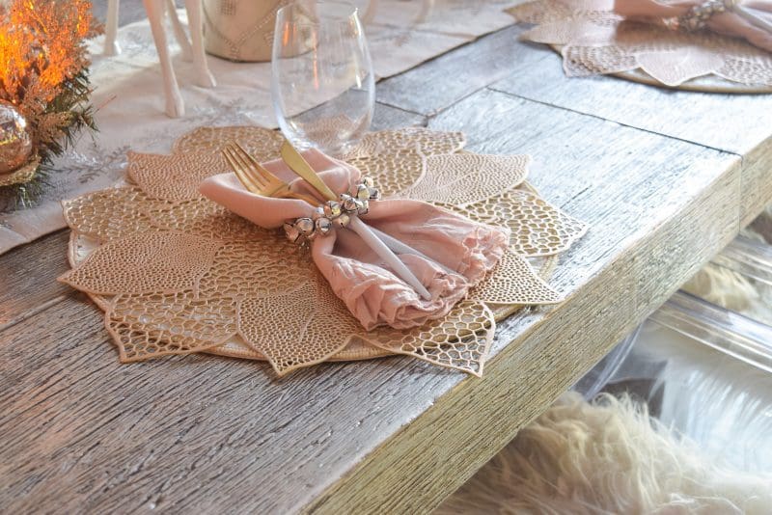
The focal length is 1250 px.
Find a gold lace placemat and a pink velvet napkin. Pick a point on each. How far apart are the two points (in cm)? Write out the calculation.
Gold lace placemat: pixel (272, 278), depth ≈ 89.9 cm
Pink velvet napkin: pixel (365, 263), depth ≈ 87.6 cm
Gap across the image ≈ 6.8 cm
Depth gap = 89.9 − 87.6 = 2.3 cm
Straight-line distance = √(gap across the image² + depth gap²) = √(6.8² + 2.3²) = 7.2 cm
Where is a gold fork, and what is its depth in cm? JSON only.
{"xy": [282, 190], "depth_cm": 94.1}
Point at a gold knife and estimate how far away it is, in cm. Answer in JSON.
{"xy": [354, 222], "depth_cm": 90.1}
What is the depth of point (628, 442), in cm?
107.5
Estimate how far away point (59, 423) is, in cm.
79.2
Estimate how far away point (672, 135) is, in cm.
109.4
